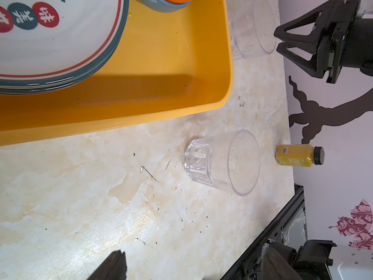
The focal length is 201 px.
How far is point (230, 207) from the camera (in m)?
0.402
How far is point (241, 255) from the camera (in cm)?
43.2
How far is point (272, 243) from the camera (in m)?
0.485
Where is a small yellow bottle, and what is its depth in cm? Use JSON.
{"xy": [299, 156], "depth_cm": 50.6}
